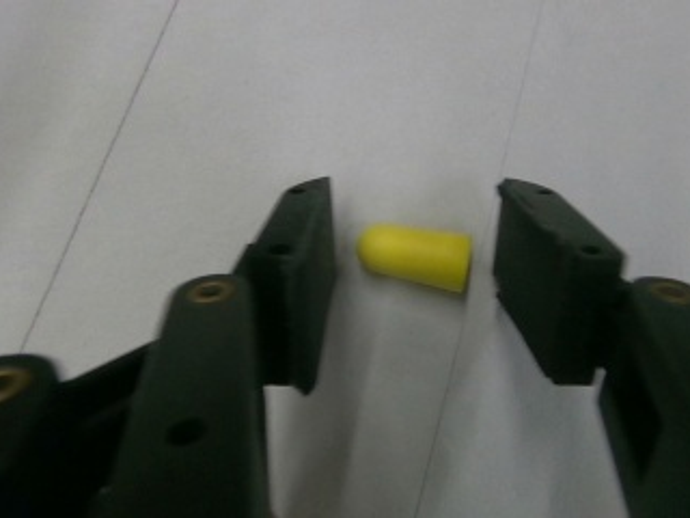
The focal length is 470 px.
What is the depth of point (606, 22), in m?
0.125
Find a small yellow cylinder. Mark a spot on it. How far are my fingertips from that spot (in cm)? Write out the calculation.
Where the fingertips would meet: at (404, 239), depth ≈ 10.8 cm
Small yellow cylinder: at (419, 255), depth ≈ 9.9 cm
Ahead = object depth - fingertip depth = 9.9 - 10.8 = -0.9 cm
Right of the fingertips ≈ 0.3 cm
Down from the fingertips ≈ 0.4 cm
Total distance = √(ahead² + right² + down²) = √((-0.9)² + 0.3² + 0.4²) = 1.0 cm
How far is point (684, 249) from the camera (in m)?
0.113
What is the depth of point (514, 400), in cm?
10.4
